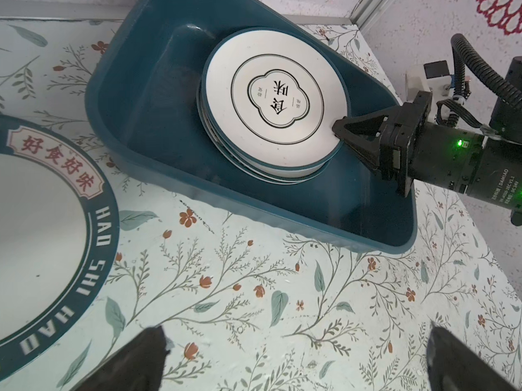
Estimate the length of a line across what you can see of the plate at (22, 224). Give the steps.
Physical span ≈ 17.1 cm
Edges: (20, 119), (20, 368)
Span in pixels = 368 - 119 = 249 px
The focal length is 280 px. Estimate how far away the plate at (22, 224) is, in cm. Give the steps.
Distance from the camera = focal length · physical span / span in pixels = 280 · 17.1 / 249 = 19.2 cm
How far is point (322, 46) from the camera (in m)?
0.376
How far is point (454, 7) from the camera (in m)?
0.528
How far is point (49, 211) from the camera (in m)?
0.222
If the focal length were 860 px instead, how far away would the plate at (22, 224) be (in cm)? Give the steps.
Distance from the camera = focal length · physical span / span in pixels = 860 · 17.1 / 249 = 59.1 cm
